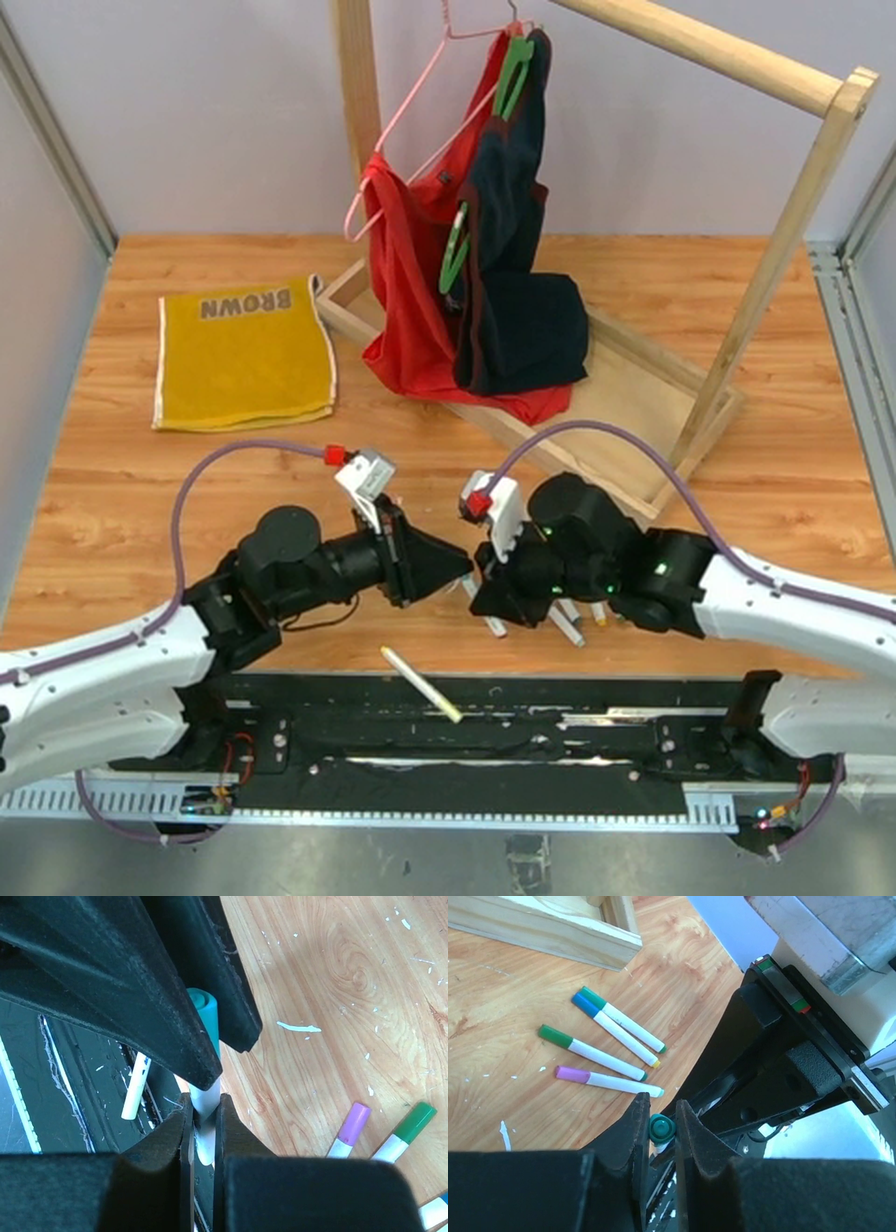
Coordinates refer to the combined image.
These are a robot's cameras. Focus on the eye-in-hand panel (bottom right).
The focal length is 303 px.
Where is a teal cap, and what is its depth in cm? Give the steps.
Position in the image: (660, 1127)
Edges: (662, 1114), (662, 1144)
Size in pixels = 1144 - 1114 = 30 px
Real size ≈ 1.2 cm
Depth = focal length × real size / size in pixels = 303 × 1.2 / 30 = 12.1 cm
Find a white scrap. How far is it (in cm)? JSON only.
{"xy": [505, 1136], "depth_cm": 23.4}
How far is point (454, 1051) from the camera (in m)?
0.233
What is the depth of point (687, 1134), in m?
0.095
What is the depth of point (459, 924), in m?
0.265
